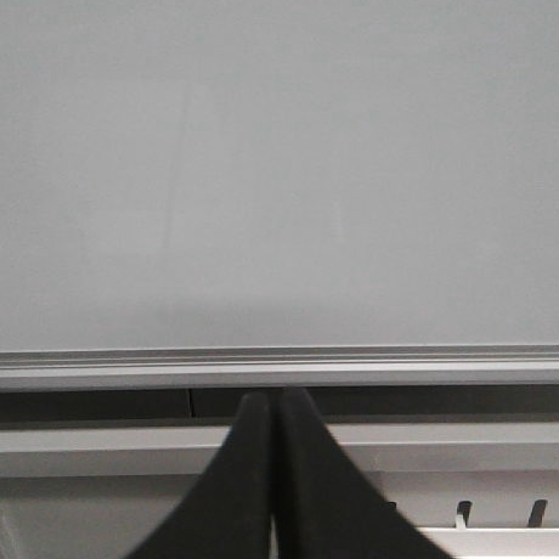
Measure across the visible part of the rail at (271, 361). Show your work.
True size: about 1.7 cm
Edge pixels: (271, 347), (272, 385)
Size in the image = sqrt((272 - 271)^2 + (385 - 347)^2) = 38 px
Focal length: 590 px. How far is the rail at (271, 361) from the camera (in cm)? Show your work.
Distance from the camera = focal length * true size / size in the image = 590 * 1.7 / 38 = 26.4 cm
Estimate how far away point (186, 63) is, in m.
0.204
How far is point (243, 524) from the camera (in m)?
0.071
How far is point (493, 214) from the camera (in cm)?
22.9
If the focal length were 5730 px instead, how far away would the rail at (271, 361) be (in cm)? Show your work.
Distance from the camera = focal length * true size / size in the image = 5730 * 1.7 / 38 = 256.3 cm
